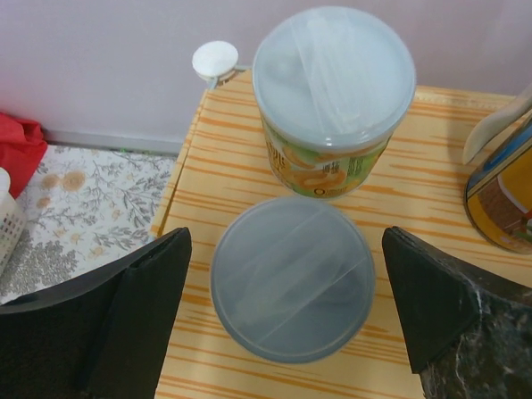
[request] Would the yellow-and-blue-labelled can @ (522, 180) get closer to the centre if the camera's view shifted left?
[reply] No.
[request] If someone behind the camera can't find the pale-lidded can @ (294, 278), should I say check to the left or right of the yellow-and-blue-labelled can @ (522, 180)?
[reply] Left.
